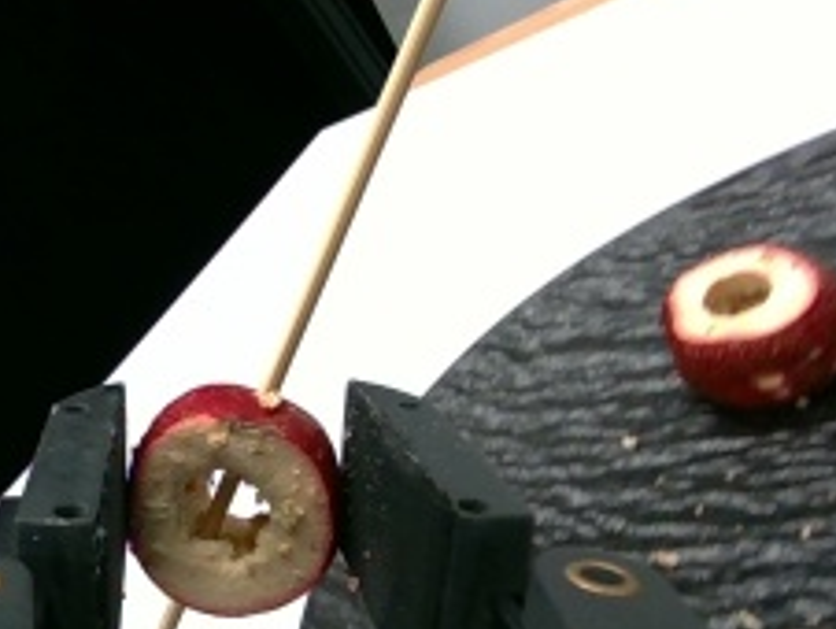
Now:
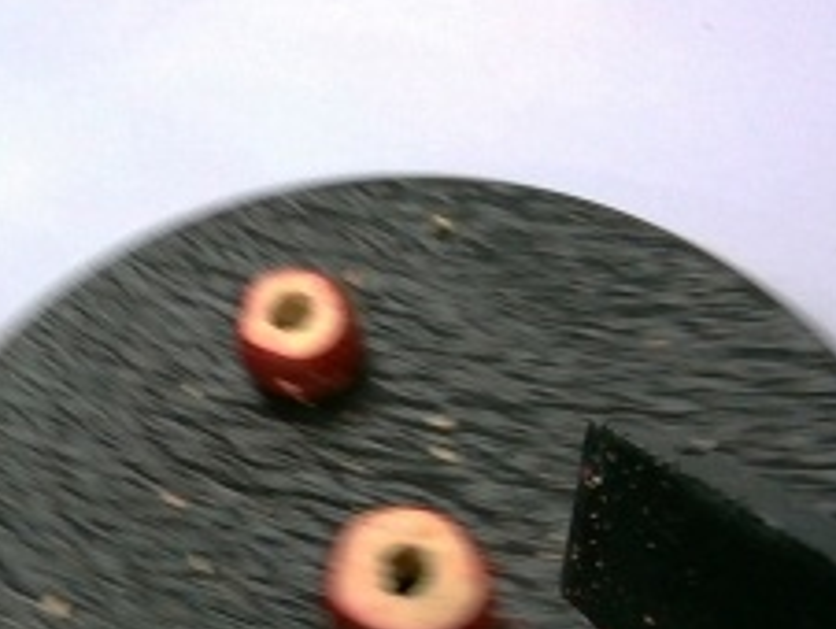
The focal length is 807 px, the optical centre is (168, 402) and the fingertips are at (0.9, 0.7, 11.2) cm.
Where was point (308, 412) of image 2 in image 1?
[799, 408]
